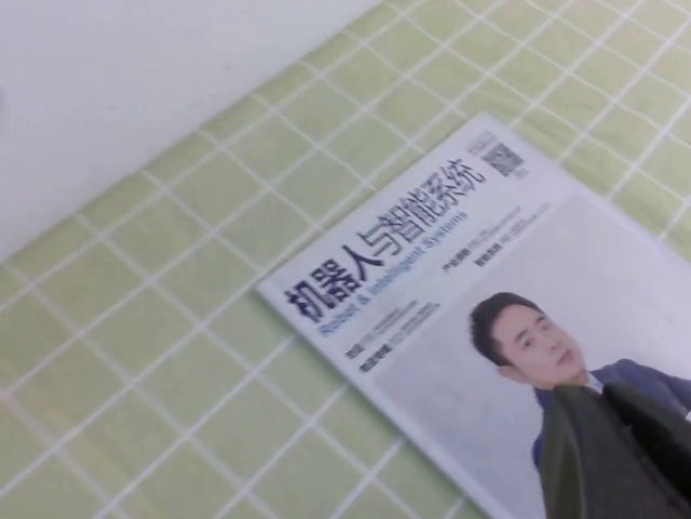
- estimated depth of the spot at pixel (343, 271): 417 mm
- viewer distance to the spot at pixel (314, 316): 397 mm
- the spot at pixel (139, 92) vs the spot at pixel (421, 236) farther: the spot at pixel (421, 236)
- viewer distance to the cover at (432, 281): 419 mm
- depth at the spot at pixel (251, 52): 433 mm
